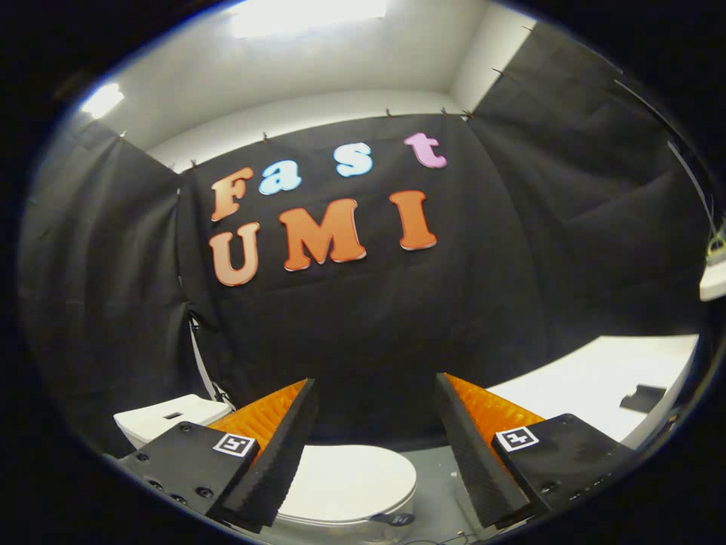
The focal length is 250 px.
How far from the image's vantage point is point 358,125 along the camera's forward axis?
1213 millimetres

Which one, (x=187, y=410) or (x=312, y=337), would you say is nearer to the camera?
(x=187, y=410)

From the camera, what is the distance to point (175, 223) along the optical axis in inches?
44.60

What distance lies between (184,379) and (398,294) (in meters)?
1.249

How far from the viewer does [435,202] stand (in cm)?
111.1

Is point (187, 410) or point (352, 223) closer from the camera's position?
point (187, 410)

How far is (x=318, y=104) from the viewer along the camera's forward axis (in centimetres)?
131.1

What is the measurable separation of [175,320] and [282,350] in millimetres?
637

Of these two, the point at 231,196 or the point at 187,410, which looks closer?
the point at 187,410

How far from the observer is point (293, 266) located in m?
1.107

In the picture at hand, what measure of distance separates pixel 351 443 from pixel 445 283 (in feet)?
3.392

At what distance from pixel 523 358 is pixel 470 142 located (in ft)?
4.578

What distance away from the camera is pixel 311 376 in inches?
40.83

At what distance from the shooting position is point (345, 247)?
43.28 inches

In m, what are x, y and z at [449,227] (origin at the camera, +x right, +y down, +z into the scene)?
(0.398, -0.243, 1.083)

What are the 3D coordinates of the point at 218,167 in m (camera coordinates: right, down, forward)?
(-0.926, -0.768, 1.246)

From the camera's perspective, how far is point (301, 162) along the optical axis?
1196mm
